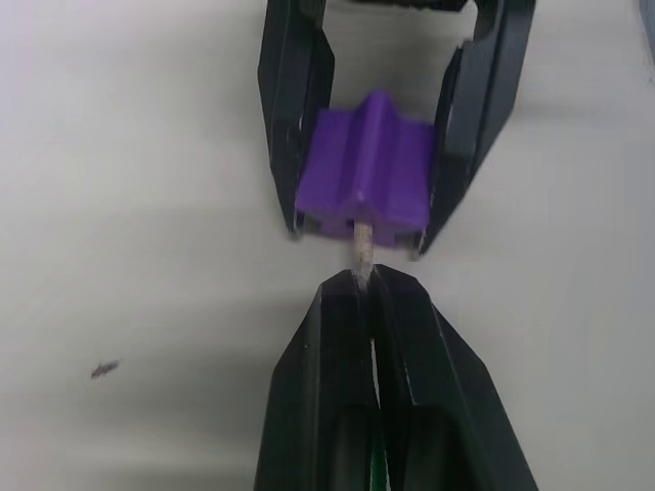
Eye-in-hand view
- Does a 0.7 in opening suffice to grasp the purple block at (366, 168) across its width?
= no
